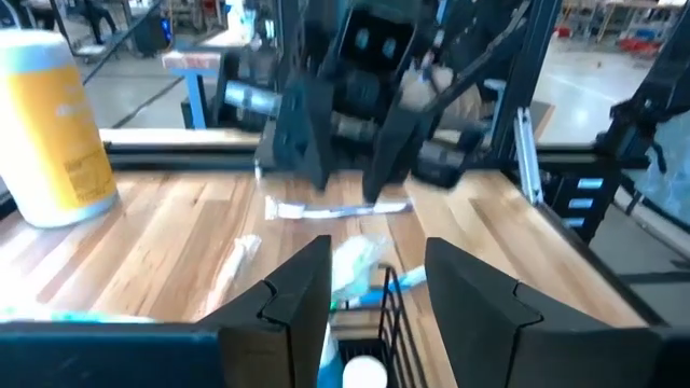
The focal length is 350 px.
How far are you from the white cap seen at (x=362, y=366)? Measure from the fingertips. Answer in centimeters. 9.9 centimeters
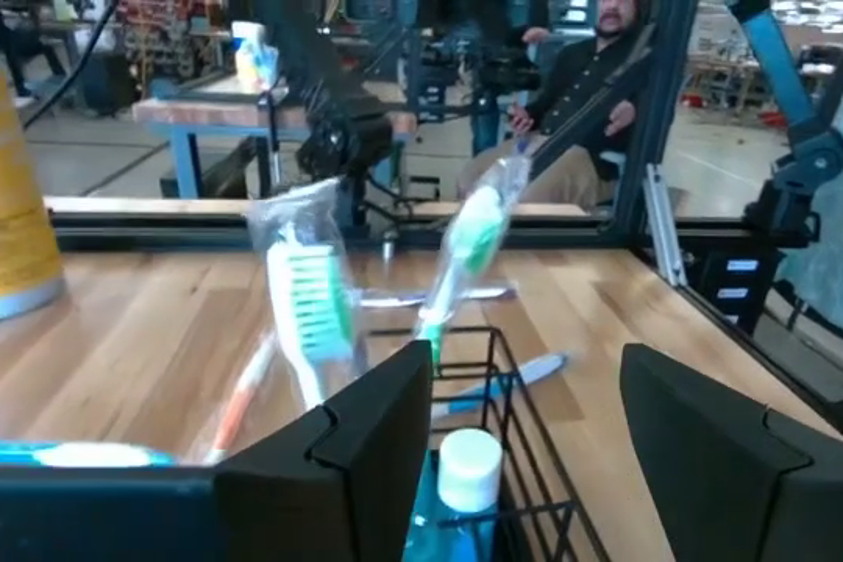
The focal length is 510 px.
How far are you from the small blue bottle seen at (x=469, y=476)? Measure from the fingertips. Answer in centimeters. 8.1 centimeters
